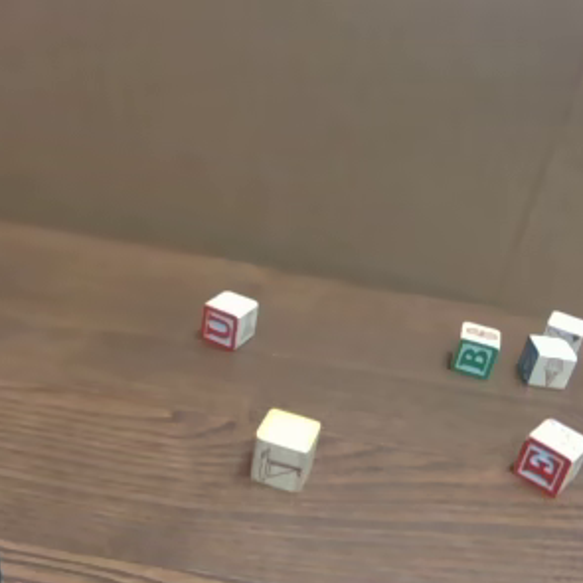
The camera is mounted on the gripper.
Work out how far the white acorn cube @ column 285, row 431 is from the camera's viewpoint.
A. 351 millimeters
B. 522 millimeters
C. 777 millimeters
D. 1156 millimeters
A
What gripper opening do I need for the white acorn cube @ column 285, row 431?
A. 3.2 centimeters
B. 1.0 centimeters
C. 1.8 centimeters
A
